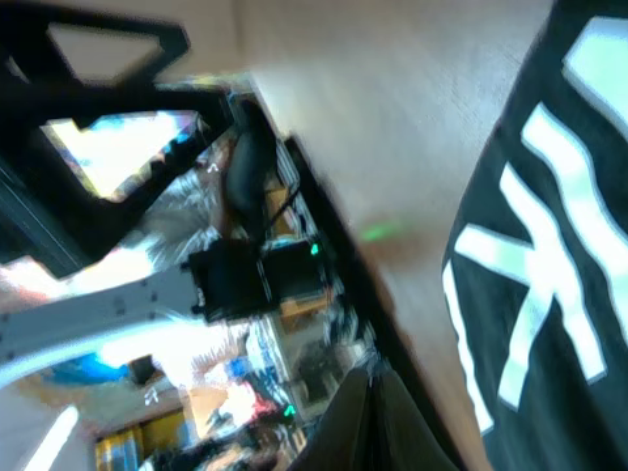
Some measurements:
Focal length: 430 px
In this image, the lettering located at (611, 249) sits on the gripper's right.
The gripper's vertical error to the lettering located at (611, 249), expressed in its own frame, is one centimetre up.
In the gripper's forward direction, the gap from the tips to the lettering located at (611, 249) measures five centimetres.
